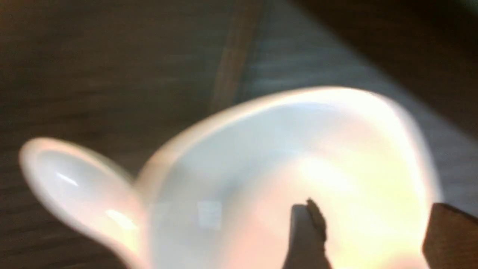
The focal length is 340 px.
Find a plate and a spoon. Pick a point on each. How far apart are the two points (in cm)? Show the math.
Plate: at (299, 149), depth ≈ 18.2 cm
Spoon: at (74, 183), depth ≈ 18.7 cm
Offset across the image ≈ 12.4 cm
Depth offset = 18.7 - 18.2 = 0.5 cm
Total distance = √(offset across the image² + depth offset²) = √(12.4² + 0.5²) = 12.4 cm
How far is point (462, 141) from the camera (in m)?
0.183
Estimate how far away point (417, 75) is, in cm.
18.5
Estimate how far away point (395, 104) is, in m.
0.185
